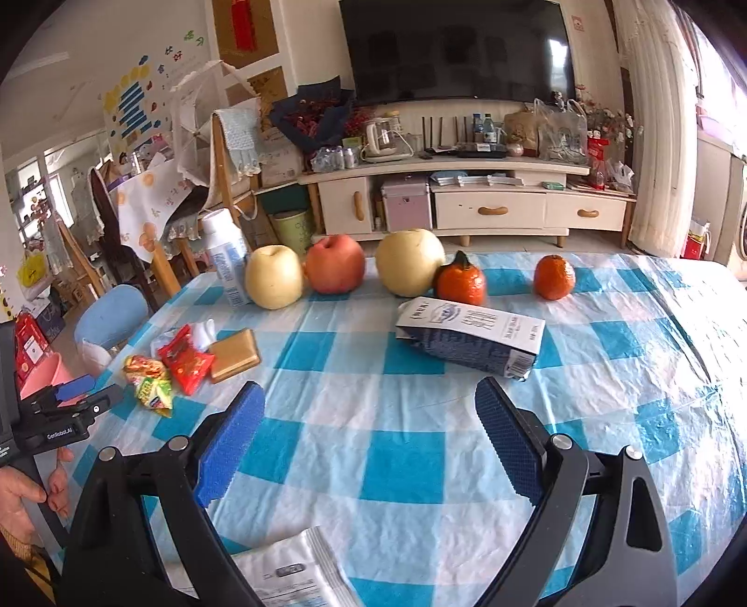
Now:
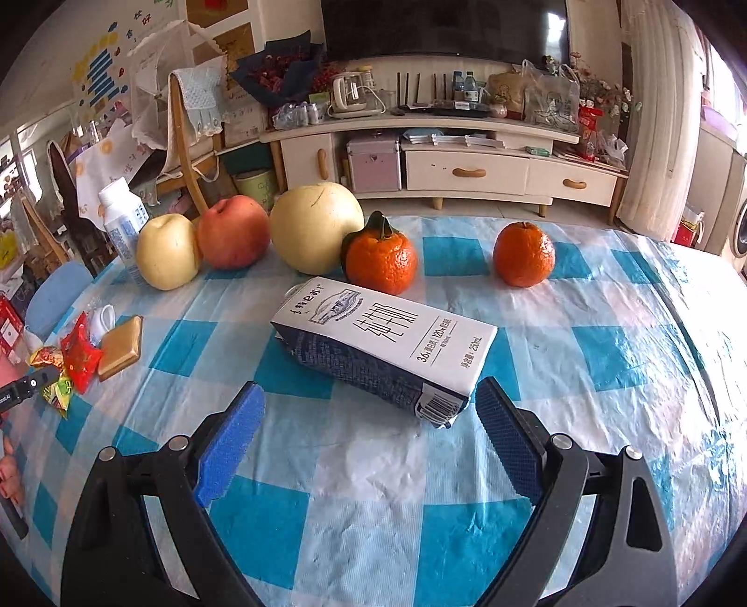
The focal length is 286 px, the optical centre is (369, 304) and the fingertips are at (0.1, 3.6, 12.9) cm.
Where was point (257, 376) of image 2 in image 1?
[386, 365]
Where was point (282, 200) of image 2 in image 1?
[386, 241]
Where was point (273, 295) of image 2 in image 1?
[377, 312]
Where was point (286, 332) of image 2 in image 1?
[414, 331]
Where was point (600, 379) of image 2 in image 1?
[612, 353]
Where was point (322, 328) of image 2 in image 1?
[443, 325]
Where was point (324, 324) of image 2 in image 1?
[442, 323]
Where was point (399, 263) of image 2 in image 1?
[477, 285]
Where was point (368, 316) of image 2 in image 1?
[468, 317]
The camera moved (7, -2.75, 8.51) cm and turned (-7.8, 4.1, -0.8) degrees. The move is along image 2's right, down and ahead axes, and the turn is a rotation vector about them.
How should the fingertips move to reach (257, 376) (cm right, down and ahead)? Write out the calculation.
Same point in image 1: (386, 365)
Lens distortion: too large to triangulate
Depth by eye ≈ 17.4 cm
Right of the camera ≈ -7.3 cm
Down from the camera ≈ 4.7 cm
Offset = (right, down, depth) − fingertips = (-7.3, 4.7, 17.4) − (0.1, 3.6, 12.9) = (-7.4, 1.1, 4.5) cm
Between the fingers? no
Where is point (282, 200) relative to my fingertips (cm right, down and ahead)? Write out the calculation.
Same point in image 1: (386, 241)
Lens distortion: too large to triangulate
Depth by eye ≈ 21.1 cm
Right of the camera ≈ -6.9 cm
Down from the camera ≈ -8.4 cm
Offset = (right, down, depth) − fingertips = (-6.9, -8.4, 21.1) − (0.1, 3.6, 12.9) = (-7.0, -12.0, 8.2) cm
Between the fingers? no
